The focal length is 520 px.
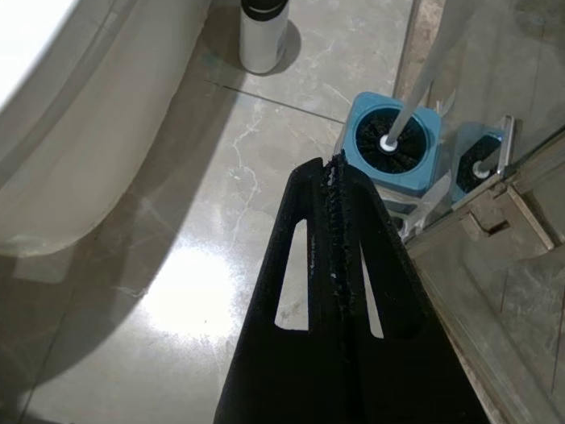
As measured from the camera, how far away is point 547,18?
819 millimetres

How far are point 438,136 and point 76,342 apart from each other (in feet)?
1.614

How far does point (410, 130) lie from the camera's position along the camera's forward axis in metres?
0.571

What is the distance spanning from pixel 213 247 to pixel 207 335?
11.3 cm

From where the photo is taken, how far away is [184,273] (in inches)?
26.61

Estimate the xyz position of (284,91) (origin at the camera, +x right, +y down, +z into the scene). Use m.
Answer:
(0.002, -0.176, 0.756)

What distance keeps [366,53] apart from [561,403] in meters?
0.547

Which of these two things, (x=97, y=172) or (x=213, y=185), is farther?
(x=213, y=185)

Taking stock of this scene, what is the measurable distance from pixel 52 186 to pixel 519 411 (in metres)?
0.601

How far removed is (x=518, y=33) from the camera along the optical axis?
2.641ft

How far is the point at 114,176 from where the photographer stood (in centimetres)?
64.1

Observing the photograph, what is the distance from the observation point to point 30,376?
0.623 m

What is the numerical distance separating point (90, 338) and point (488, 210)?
1.589 ft

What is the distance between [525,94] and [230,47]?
1.442ft

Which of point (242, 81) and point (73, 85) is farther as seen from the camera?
point (242, 81)

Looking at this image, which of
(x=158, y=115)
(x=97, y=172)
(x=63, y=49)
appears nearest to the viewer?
(x=63, y=49)

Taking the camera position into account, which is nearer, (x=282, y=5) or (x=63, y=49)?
(x=63, y=49)

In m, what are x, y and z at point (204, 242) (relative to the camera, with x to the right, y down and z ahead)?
(-0.104, 0.038, 0.688)

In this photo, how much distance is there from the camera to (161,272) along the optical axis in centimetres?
67.2

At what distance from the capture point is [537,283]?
0.693 metres

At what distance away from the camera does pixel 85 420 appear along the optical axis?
2.023 feet

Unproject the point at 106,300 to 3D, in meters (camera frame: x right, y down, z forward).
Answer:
(-0.222, 0.110, 0.656)

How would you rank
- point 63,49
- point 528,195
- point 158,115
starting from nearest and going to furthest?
point 63,49
point 528,195
point 158,115
